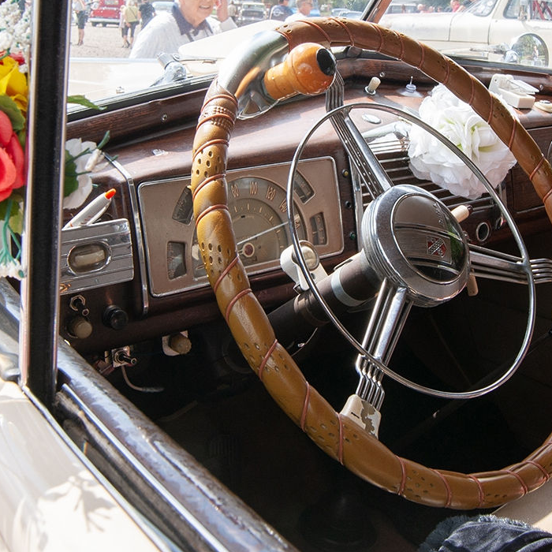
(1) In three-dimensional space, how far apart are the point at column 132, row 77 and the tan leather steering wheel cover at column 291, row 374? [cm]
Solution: 49.1 centimetres
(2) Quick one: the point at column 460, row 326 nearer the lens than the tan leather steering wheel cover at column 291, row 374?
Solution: Nope
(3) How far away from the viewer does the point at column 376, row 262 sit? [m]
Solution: 0.808 metres
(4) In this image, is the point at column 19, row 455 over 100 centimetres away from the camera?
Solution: Nope
